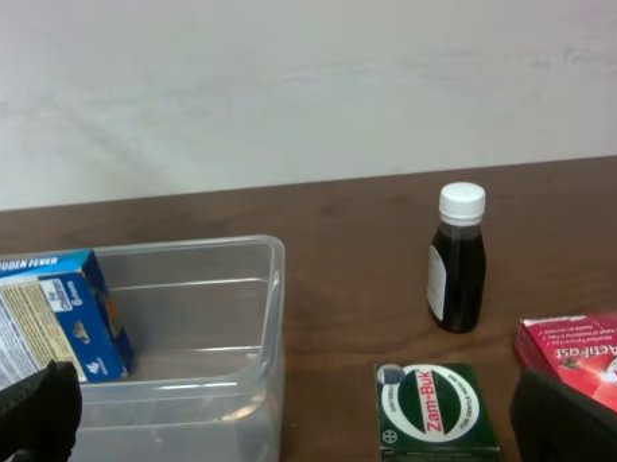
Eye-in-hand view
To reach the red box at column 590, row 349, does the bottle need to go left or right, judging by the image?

right

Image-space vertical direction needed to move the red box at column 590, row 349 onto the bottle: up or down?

up

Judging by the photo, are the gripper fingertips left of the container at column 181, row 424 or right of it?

right

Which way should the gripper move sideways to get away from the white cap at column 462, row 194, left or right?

left

